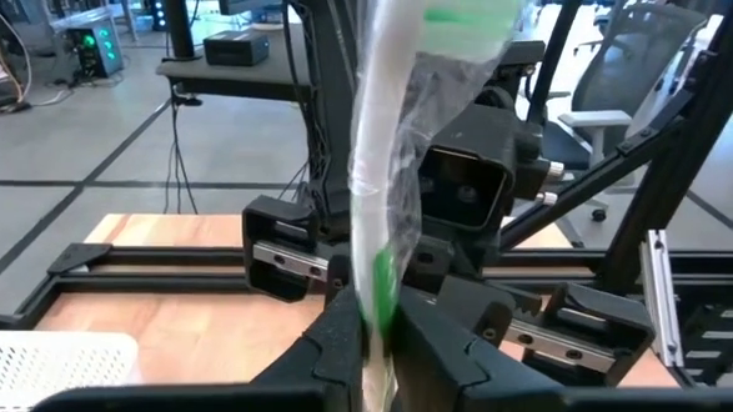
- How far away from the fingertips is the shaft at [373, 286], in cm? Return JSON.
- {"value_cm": 2.0}
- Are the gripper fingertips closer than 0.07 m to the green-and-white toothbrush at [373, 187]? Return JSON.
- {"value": true}
